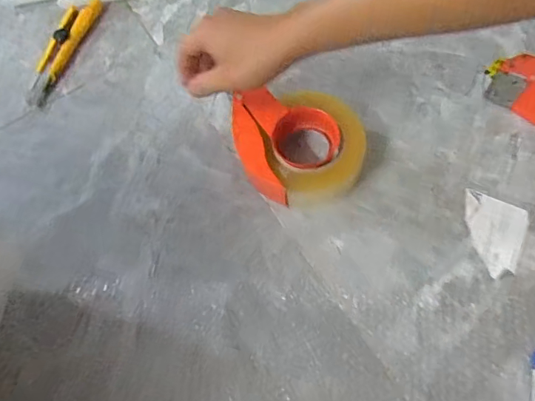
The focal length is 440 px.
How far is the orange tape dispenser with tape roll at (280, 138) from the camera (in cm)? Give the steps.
Edge pixels: (233, 146), (367, 146)
True size ≈ 15.9 cm
Apparent size = 367 − 233 = 134 px
Depth = focal length × true size / apparent size = 440 × 15.9 / 134 = 52.2 cm
